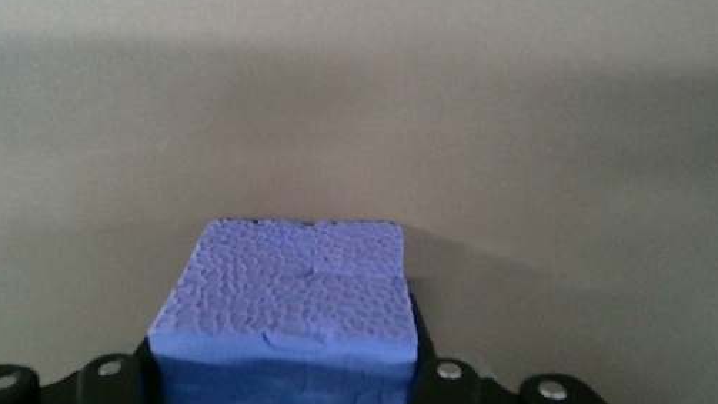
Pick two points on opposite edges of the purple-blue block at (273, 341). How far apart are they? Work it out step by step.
Real span ≈ 5.4 cm
Endpoints: (150, 341), (417, 341)
Apparent span = 417 − 150 = 267 px
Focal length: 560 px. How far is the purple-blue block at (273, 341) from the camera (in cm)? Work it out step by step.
Depth = focal length × real span / apparent span = 560 × 5.4 / 267 = 11.3 cm
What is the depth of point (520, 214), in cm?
16.2
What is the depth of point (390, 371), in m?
0.111
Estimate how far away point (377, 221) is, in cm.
16.4
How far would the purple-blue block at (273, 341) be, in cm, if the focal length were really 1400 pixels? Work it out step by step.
Depth = focal length × real span / apparent span = 1400 × 5.4 / 267 = 28.3 cm
